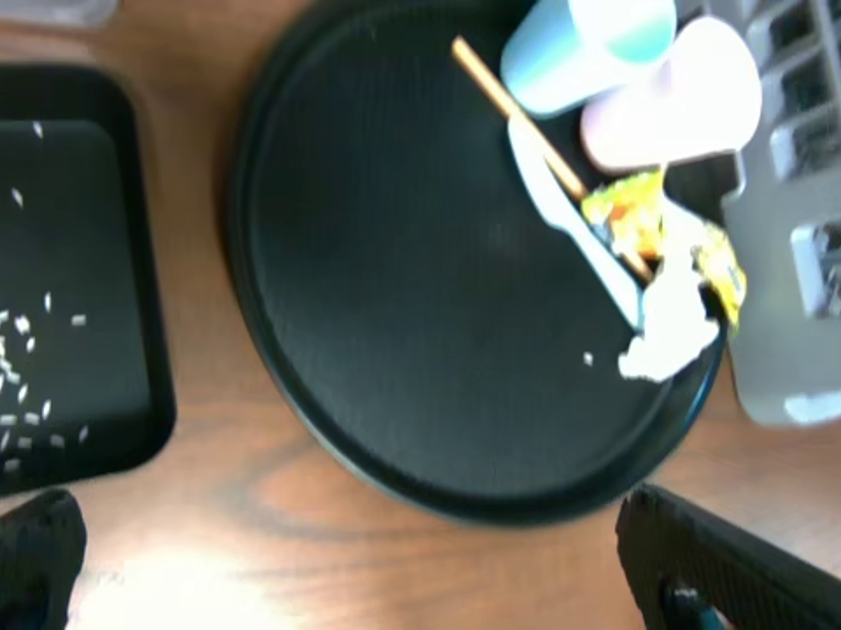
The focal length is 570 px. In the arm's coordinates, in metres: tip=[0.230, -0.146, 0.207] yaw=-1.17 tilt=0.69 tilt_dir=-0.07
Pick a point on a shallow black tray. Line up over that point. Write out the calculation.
Shallow black tray: pixel (428, 308)
Going straight down, the gripper lands at: (202, 438)
Error right in the picture ≈ 0.128 m
Error up in the picture ≈ 0.076 m
Picture right, in the arm's axes = (cos(yaw), sin(yaw)) = (cos(-1.17), sin(-1.17)) = (0.390, -0.921)
Picture up, in the arm's axes = (-sin(yaw), cos(yaw)) = (0.921, 0.390)
Move = error right × picture right + error up × picture up = 0.128 × (0.390, -0.921) + 0.076 × (0.921, 0.390) = (0.120, -0.088) m
Target = tip + move = (0.230, -0.146) + (0.120, -0.088) = (0.350, -0.234) m
Length of the move = √(0.120² + (-0.088)²) = 0.149 m
Lined up to begin with (within 0.02 m)? 0.149 ≥ 0.02, so no
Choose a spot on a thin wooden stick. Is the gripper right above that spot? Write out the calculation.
Thin wooden stick: pixel (466, 58)
Going straight down, the gripper lands at: (202, 438)
Error right in the picture ≈ 0.154 m
Error up in the picture ≈ 0.243 m
Picture right, in the arm's axes = (cos(yaw), sin(yaw)) = (cos(-1.17), sin(-1.17)) = (0.390, -0.921)
Picture up, in the arm's axes = (-sin(yaw), cos(yaw)) = (0.921, 0.390)
Move = error right × picture right + error up × picture up = 0.154 × (0.390, -0.921) + 0.243 × (0.921, 0.390) = (0.284, -0.047) m
Target = tip + move = (0.230, -0.146) + (0.284, -0.047) = (0.514, -0.193) m
Length of the move = √(0.284² + (-0.047)²) = 0.288 m
Lined up (within 0.02 m)? 0.288 ≥ 0.02, so no
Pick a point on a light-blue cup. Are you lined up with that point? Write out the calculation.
Light-blue cup: pixel (587, 44)
Going straight down, the gripper lands at: (202, 438)
Error right in the picture ≈ 0.182 m
Error up in the picture ≈ 0.213 m
Picture right, in the arm's axes = (cos(yaw), sin(yaw)) = (cos(-1.17), sin(-1.17)) = (0.390, -0.921)
Picture up, in the arm's axes = (-sin(yaw), cos(yaw)) = (0.921, 0.390)
Move = error right × picture right + error up × picture up = 0.182 × (0.390, -0.921) + 0.213 × (0.921, 0.390) = (0.267, -0.085) m
Target = tip + move = (0.230, -0.146) + (0.267, -0.085) = (0.497, -0.231) m
Length of the move = √(0.267² + (-0.085)²) = 0.280 m
Lined up (within 0.02 m)? 0.280 ≥ 0.02, so no
